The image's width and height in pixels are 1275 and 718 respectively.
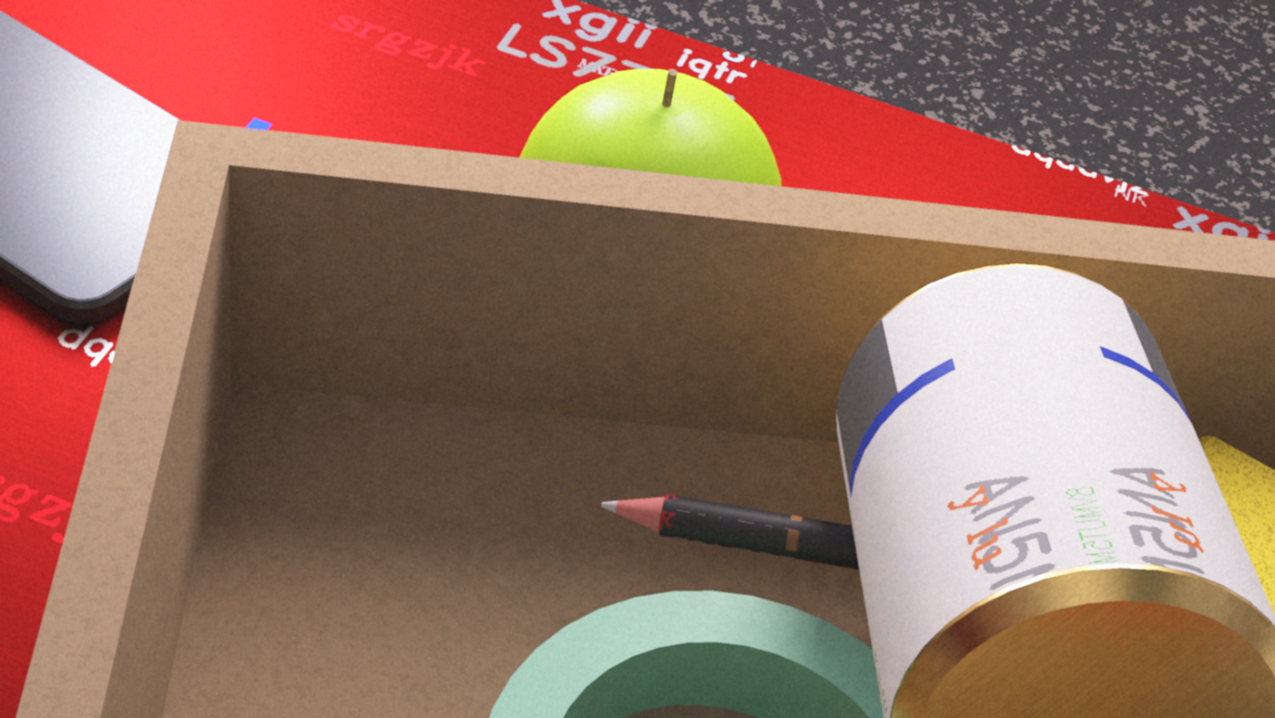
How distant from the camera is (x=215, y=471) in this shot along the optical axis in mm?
464

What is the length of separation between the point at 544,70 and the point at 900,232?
0.19 m

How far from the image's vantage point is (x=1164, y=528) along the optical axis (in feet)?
1.11

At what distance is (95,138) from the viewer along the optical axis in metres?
0.54

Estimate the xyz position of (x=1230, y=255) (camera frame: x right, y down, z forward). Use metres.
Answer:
(0.144, -0.025, 0.464)

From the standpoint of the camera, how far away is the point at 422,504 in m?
0.47

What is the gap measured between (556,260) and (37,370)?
138 millimetres

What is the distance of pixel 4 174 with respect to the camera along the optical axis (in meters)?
0.52

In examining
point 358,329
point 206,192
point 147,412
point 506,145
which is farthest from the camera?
point 506,145

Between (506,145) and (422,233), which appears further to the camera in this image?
(506,145)

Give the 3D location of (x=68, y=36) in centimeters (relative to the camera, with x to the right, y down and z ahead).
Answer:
(-17.2, -9.8, 58.0)

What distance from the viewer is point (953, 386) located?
0.38m

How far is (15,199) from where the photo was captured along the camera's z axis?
1.687 feet

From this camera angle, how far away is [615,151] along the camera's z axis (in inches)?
18.88

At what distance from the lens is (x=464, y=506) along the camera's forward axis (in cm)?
46.8

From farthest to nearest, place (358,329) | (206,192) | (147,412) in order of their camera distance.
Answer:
1. (358,329)
2. (206,192)
3. (147,412)

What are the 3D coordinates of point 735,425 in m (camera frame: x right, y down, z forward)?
(0.025, 0.017, 0.496)

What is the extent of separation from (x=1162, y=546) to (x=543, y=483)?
18.4cm

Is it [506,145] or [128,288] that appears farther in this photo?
[506,145]

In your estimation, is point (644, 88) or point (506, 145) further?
point (506, 145)

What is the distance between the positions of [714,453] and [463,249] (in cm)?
8.8

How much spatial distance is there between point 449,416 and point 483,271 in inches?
1.87

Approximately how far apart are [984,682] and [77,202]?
0.30m
